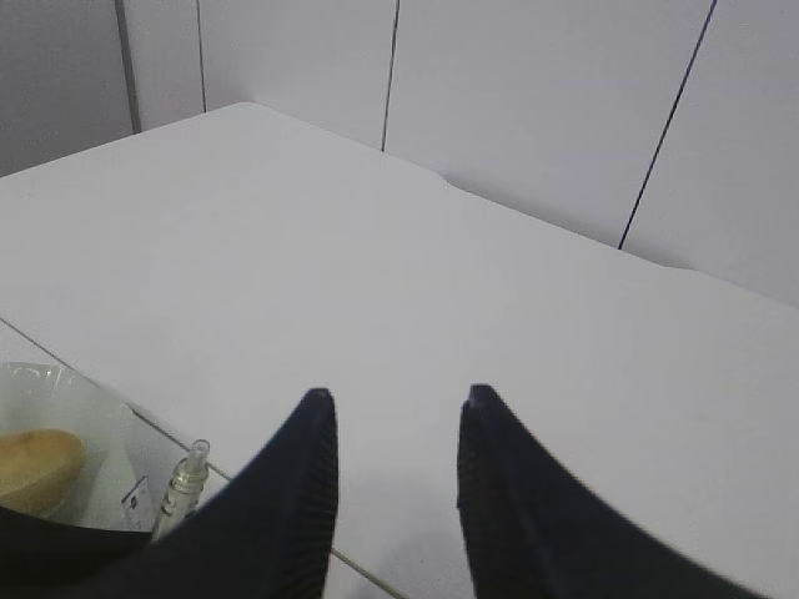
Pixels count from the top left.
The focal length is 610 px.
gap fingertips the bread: 38 cm
